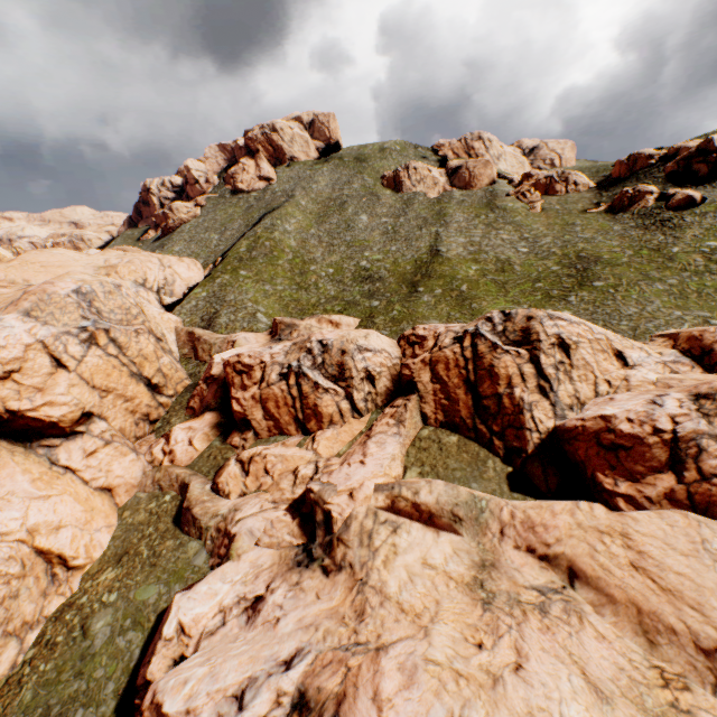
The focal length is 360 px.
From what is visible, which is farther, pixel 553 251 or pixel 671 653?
pixel 553 251

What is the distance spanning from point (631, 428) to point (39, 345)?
43.4 meters

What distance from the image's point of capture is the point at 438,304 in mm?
46219

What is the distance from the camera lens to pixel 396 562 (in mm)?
18938

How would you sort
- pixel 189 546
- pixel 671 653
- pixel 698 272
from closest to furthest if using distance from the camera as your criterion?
1. pixel 671 653
2. pixel 189 546
3. pixel 698 272

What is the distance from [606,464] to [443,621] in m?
13.5

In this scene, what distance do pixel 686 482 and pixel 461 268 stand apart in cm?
3840

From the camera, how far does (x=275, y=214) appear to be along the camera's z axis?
72875mm

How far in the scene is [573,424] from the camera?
22219mm

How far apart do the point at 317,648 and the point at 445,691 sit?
5679 millimetres

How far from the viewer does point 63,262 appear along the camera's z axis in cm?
4738

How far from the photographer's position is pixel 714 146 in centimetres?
5159

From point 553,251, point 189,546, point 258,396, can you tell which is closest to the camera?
point 189,546

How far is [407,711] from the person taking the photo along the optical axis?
36.8ft

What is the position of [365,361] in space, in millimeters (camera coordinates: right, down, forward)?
(675, 260, 33250)

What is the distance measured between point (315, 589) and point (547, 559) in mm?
12112

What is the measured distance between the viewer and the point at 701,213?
4684cm

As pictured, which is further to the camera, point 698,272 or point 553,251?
point 553,251

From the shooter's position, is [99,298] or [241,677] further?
[99,298]

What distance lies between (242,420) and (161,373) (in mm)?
13231

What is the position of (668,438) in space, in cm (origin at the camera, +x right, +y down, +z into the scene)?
(1704, 441, 1972)

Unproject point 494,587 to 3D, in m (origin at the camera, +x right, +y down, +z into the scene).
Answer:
(6.45, 10.86, 17.00)

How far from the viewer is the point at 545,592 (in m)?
16.7
